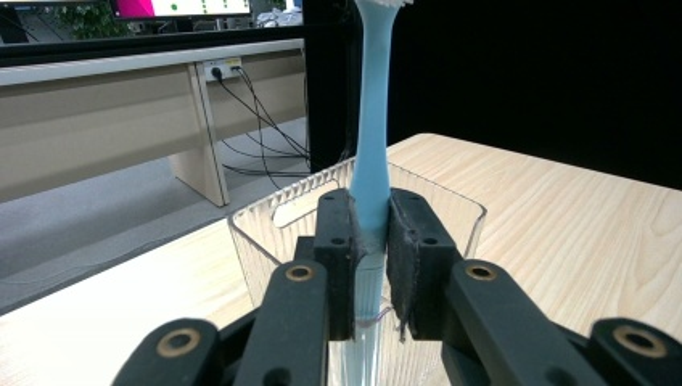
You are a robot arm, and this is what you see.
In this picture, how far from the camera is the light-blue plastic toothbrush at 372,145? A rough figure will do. ~0.1 m
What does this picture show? A black two-fingered gripper holds a light-blue toothbrush upright over a clear plastic container on a wooden-looking table.
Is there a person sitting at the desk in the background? No, nobody is visible there.
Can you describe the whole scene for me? In the foreground, a black gripper grasps a light-blue toothbrush, with a clear ribbed container just behind it on a light wood-grain table. Beyond the table are a pale desk with a power outlet, dangling black cables and a grey floor. Parts of lit screens and some green leaves show at the top left, while the upper right is filled by a dark black area.
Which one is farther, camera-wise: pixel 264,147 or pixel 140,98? Pixel 264,147
